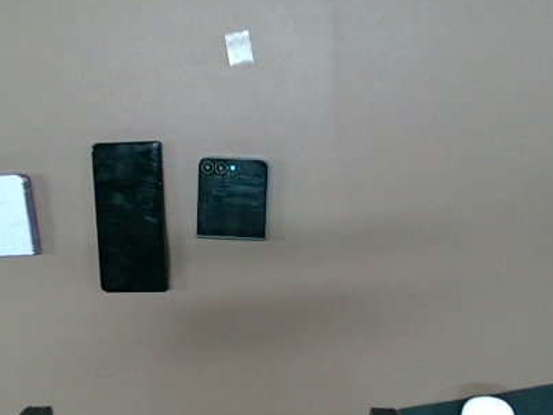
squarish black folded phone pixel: [232, 196]
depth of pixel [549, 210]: 56.2 cm
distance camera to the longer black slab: 54.5 cm
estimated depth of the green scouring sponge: no green scouring sponge visible
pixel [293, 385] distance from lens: 58.5 cm
